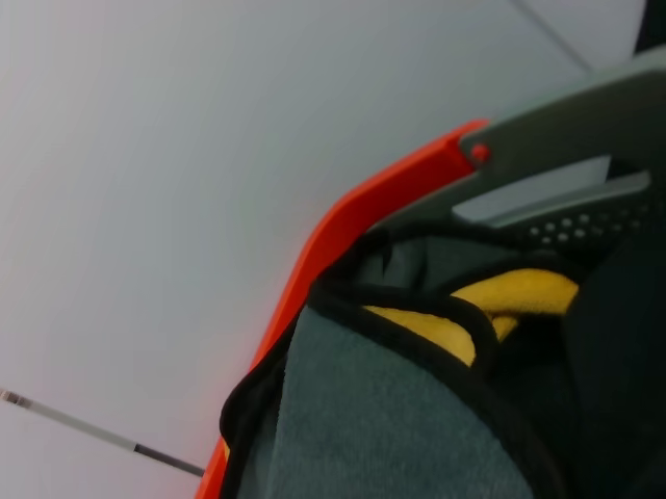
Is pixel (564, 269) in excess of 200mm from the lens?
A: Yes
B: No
A

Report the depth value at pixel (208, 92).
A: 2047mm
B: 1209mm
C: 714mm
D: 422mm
D

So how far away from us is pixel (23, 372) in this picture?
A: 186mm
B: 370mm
B

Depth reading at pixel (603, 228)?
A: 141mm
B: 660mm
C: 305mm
C

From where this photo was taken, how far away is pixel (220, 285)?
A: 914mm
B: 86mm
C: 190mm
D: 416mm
D

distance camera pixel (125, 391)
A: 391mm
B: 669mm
A

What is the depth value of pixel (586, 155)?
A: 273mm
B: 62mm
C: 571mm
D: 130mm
A

